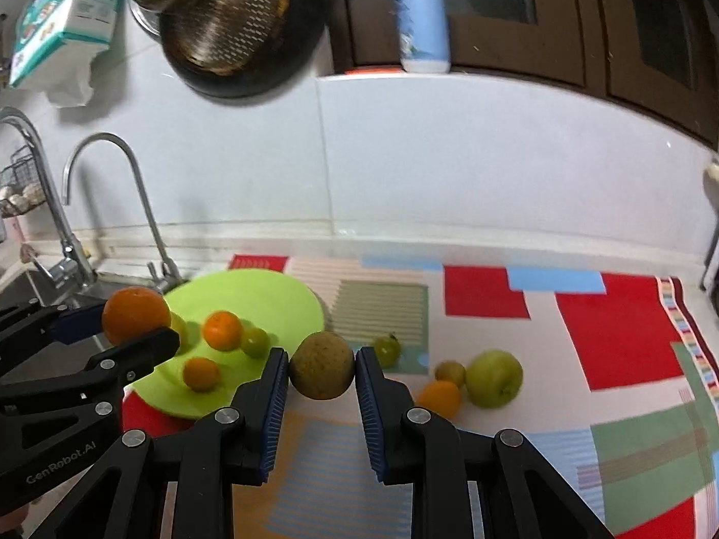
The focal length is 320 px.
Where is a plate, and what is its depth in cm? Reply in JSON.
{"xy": [276, 298], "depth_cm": 35.7}
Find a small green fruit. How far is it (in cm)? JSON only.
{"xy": [387, 349], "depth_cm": 26.6}
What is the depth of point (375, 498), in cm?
17.1
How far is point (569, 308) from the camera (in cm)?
28.9
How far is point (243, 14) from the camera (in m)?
0.24
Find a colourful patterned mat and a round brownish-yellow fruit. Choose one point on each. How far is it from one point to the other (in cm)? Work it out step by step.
Colourful patterned mat: at (547, 329), depth ≈ 27.6 cm
Round brownish-yellow fruit: at (322, 366), depth ≈ 11.3 cm
Gap across the image ≈ 24.8 cm
Depth gap = 27.6 − 11.3 = 16.3 cm
Total distance = √(gap across the image² + depth gap²) = √(24.8² + 16.3²) = 29.7 cm
